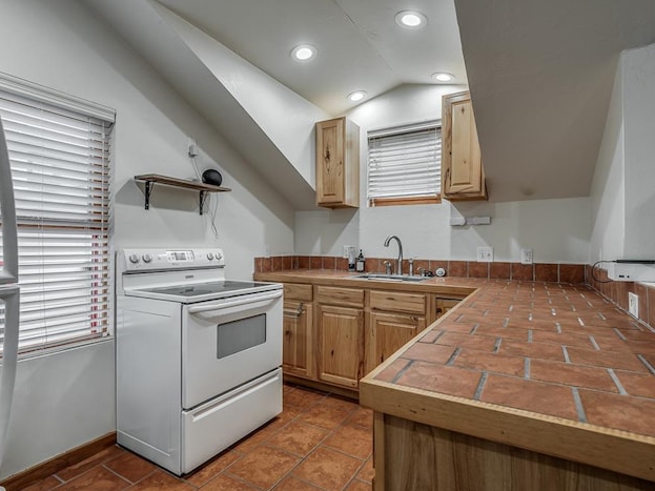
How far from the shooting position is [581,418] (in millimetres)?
581

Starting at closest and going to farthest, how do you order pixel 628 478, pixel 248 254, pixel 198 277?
pixel 628 478 → pixel 198 277 → pixel 248 254

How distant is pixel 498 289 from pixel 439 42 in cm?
153

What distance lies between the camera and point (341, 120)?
304 centimetres

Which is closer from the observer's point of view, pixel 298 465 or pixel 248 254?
pixel 298 465

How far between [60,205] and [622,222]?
2.50 meters

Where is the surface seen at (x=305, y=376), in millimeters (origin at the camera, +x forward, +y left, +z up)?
(2860, 173, -1031)

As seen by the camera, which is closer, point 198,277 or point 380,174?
point 198,277

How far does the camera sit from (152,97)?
2297mm

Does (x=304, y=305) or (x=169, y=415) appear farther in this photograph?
(x=304, y=305)

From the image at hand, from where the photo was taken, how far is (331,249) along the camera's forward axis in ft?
11.2

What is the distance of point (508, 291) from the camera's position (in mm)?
2036

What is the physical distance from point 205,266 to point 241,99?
117cm

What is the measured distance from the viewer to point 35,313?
1791 millimetres

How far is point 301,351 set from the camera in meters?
2.88

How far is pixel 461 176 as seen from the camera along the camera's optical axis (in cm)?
253

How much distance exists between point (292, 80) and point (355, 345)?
205 cm

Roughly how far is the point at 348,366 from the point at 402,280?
2.57 feet

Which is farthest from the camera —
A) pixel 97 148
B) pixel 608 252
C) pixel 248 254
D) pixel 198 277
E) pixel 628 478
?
pixel 248 254

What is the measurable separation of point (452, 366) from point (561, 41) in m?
1.26

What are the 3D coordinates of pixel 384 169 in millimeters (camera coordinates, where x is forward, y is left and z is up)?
(3220, -503, 670)

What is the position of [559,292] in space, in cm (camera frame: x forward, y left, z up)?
(201, -128, -26)

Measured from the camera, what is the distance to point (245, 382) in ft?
7.11
